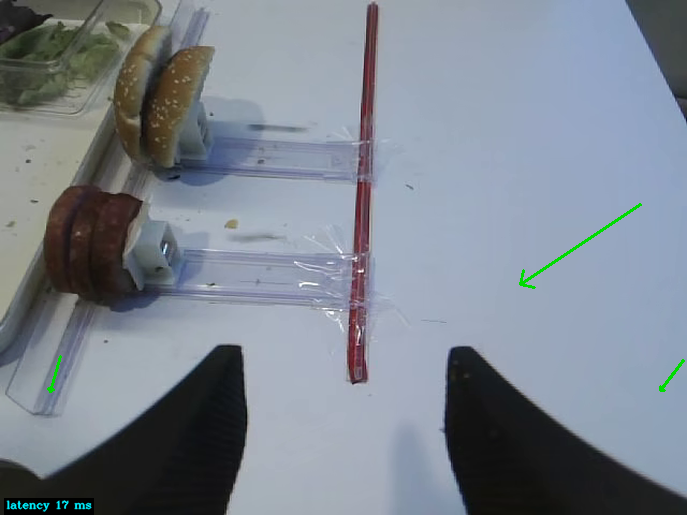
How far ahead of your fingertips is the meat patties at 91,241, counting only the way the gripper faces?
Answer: 6.3 inches
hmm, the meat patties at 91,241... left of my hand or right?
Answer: left
